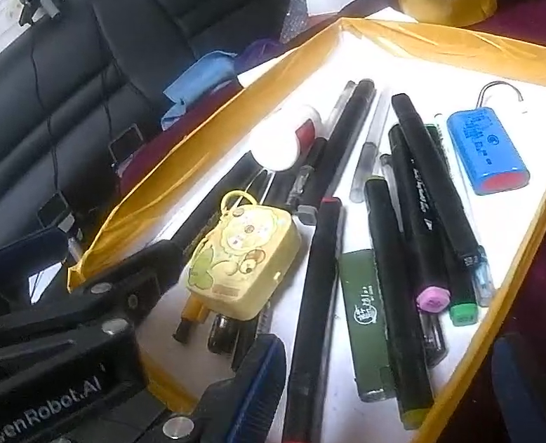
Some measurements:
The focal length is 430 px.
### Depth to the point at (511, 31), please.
~34.5 centimeters.

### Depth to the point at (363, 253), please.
~21.9 centimeters.

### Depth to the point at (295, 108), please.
~31.7 centimeters.

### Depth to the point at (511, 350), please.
~9.1 centimeters.

